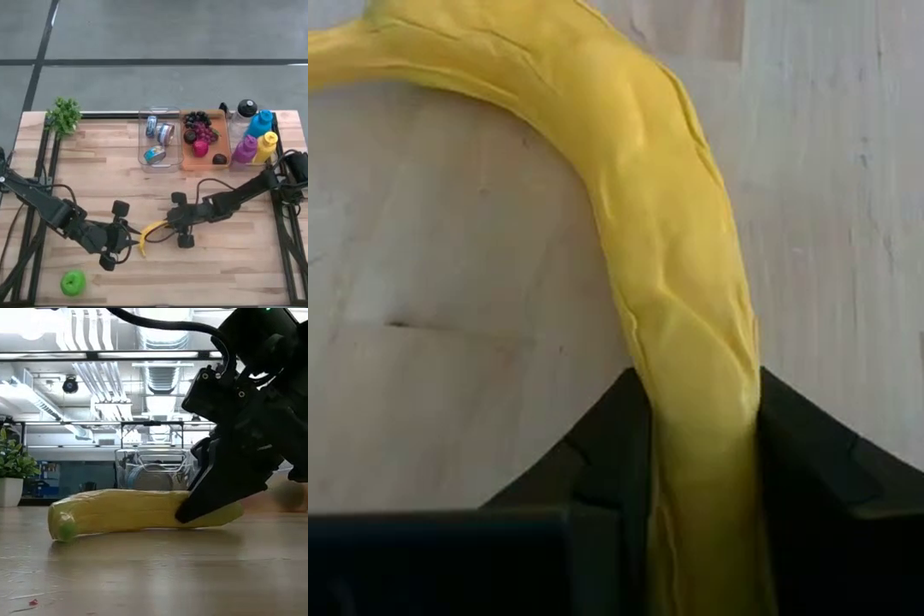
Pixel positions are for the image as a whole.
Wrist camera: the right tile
Measured from the camera, is the yellow banana seen at (664, 257) farther than pixel (387, 374)?
no
Is pixel (589, 187) or is pixel (379, 120) the farther one from the camera?
pixel (379, 120)
How far does pixel (555, 233) lie from the point of view of this shot?
136 mm
Compared with pixel (389, 115), is pixel (897, 436) farther from the camera?
no
Estimate depth: pixel (322, 163).
146 mm
